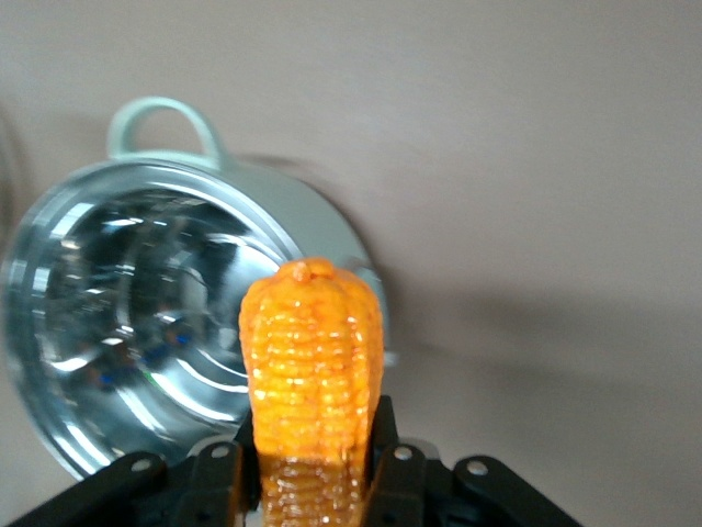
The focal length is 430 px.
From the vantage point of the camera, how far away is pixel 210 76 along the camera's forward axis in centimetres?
36.5

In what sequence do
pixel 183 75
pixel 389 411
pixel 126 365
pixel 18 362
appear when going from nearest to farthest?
pixel 389 411
pixel 18 362
pixel 126 365
pixel 183 75

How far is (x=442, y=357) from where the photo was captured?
0.360 metres

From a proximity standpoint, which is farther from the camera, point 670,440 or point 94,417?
point 670,440

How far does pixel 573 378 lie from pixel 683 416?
0.276ft

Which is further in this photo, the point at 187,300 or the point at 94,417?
the point at 187,300

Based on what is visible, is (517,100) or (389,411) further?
(517,100)

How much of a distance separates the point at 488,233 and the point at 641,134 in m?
0.125

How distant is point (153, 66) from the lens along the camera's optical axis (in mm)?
376

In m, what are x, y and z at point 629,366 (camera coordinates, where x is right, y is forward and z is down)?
(0.215, 0.328, 0.079)

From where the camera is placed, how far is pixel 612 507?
349mm

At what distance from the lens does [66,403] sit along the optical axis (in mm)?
297

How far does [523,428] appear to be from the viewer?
0.355 metres

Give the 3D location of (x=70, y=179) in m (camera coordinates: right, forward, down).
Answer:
(-0.169, 0.251, -0.051)

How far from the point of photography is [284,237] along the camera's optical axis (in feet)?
0.761

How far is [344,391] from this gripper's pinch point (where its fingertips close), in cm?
5.3

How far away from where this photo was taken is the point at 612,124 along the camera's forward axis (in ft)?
0.997

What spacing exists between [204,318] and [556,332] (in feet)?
0.942

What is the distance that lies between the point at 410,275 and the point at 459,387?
4.13 inches

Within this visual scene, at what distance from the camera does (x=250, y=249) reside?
1.112ft

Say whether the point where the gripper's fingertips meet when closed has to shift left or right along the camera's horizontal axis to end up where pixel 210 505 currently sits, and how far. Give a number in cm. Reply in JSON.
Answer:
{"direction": "left", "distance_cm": 2.0}

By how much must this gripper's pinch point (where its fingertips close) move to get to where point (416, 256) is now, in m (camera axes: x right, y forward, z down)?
(0.062, 0.188, -0.067)

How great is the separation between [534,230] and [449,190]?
0.238 feet

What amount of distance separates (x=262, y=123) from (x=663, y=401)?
392 mm

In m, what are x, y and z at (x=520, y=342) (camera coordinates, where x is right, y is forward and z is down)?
(0.135, 0.344, 0.062)

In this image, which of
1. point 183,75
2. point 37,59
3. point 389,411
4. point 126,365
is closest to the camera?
point 389,411

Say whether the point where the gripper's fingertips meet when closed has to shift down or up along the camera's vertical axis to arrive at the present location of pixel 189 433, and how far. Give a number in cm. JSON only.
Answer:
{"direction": "down", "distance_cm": 7.2}
